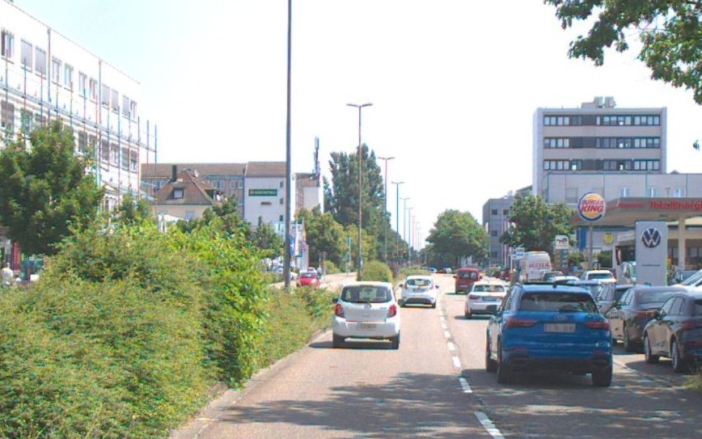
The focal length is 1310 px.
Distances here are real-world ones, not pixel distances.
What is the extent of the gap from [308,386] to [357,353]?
29.6 ft

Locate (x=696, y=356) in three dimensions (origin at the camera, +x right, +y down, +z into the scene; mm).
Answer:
(6317, 2392, 23826)

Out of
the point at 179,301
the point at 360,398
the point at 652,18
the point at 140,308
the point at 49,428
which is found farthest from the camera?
the point at 652,18

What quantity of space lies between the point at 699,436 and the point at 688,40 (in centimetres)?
1022

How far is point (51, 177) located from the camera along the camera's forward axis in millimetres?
53034

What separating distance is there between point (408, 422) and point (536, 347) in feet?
17.2

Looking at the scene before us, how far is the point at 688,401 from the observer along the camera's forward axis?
63.1 feet

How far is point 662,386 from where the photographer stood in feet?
71.6

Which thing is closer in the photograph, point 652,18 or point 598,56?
point 598,56

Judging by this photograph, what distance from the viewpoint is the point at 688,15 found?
72.6 ft

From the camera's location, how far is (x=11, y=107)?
66.3 metres

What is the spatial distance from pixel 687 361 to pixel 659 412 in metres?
7.11

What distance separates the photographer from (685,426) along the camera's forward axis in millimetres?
15562

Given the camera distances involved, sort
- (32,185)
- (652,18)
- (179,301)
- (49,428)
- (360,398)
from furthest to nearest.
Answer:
(32,185)
(652,18)
(360,398)
(179,301)
(49,428)

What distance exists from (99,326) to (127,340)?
280 millimetres

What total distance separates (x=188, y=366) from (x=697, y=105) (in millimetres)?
14785

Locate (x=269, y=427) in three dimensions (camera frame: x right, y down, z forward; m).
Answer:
(-0.91, 2.20, 14.43)

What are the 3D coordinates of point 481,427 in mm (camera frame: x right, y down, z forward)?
(1502, 2285, 14954)

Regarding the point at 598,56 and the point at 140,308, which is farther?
the point at 598,56

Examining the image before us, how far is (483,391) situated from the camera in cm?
1976

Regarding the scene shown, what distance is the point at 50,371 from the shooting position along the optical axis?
9757 millimetres

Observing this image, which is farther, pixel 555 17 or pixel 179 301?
pixel 555 17

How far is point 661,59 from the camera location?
23.7 m
